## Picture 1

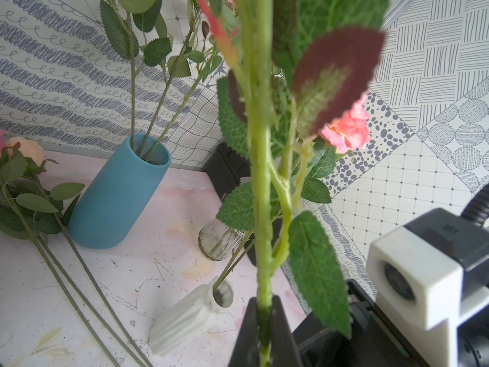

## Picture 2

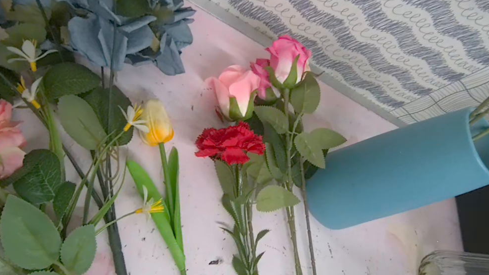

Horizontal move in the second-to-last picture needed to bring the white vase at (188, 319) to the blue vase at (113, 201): left.
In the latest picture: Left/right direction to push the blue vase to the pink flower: left.
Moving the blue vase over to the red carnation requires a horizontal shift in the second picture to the left.
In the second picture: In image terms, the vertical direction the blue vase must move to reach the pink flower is up.
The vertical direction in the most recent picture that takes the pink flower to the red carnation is down.
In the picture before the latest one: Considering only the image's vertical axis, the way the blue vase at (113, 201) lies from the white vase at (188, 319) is up.
